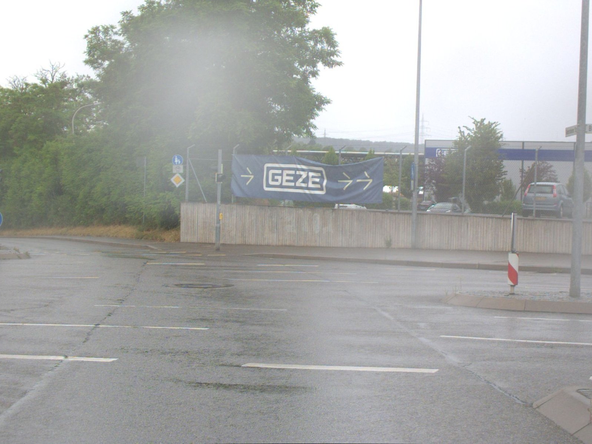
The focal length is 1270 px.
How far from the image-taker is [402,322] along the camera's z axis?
16.5 m

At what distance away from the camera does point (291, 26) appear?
48.9 meters

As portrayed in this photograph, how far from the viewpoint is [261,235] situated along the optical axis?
44.6 meters

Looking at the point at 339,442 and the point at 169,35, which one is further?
the point at 169,35

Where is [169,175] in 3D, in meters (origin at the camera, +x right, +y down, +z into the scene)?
(-5.27, -1.92, 52.86)

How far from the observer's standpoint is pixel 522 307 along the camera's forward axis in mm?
19474

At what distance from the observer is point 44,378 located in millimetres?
11005

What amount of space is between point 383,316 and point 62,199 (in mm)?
64761

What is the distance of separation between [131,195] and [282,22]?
1754 centimetres

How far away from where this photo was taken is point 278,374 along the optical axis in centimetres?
1128

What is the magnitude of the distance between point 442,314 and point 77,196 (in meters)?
58.9

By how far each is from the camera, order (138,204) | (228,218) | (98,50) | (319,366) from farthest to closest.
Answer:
(138,204)
(98,50)
(228,218)
(319,366)

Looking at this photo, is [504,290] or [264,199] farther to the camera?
[264,199]

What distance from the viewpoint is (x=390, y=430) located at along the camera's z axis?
8514 mm

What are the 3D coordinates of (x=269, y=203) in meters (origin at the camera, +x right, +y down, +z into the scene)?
(-0.93, -0.64, 44.40)

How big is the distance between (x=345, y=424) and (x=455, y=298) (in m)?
11.8

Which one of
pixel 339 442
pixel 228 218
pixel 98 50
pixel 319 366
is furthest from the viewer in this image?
pixel 98 50

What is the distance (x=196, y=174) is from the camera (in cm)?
4751

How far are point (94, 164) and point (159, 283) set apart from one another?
166 ft

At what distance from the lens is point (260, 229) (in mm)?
44684

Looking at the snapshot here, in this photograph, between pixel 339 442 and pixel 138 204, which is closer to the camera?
pixel 339 442

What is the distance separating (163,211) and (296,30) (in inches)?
389

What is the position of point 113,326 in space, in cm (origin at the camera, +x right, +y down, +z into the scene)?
(-225, 129, 1564)
